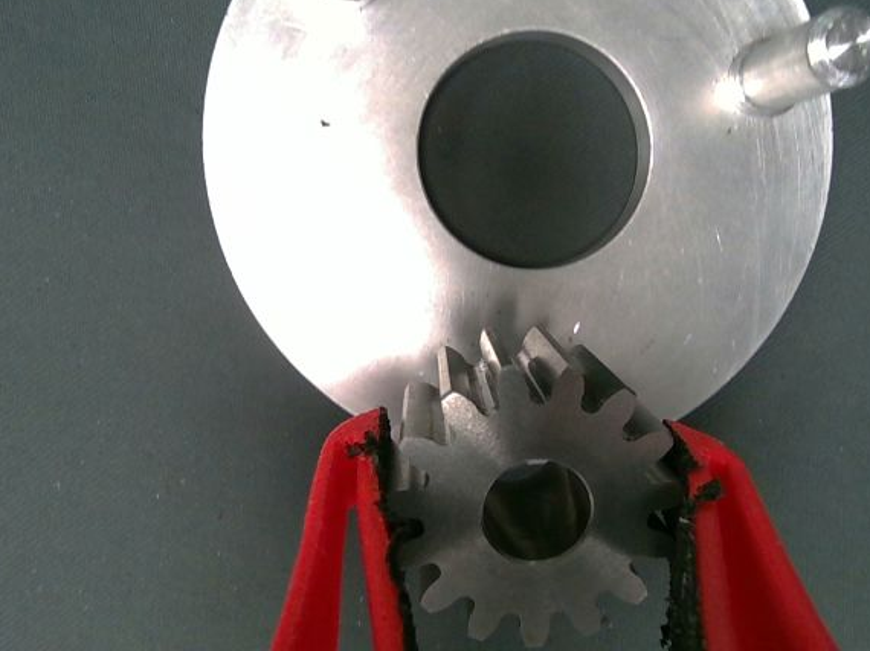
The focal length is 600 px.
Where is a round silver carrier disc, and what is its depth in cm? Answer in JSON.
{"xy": [348, 266], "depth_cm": 12.3}
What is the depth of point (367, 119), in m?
0.119
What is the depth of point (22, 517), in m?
0.126
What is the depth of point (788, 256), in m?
0.131
